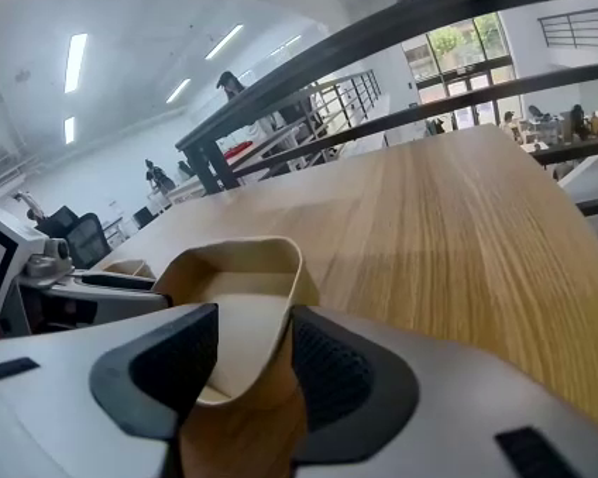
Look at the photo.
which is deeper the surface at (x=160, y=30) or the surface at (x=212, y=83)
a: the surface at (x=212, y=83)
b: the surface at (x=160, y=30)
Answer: a
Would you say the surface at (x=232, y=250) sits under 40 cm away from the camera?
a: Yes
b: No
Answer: a
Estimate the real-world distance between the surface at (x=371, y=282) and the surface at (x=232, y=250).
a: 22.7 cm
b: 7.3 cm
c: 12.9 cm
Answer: c
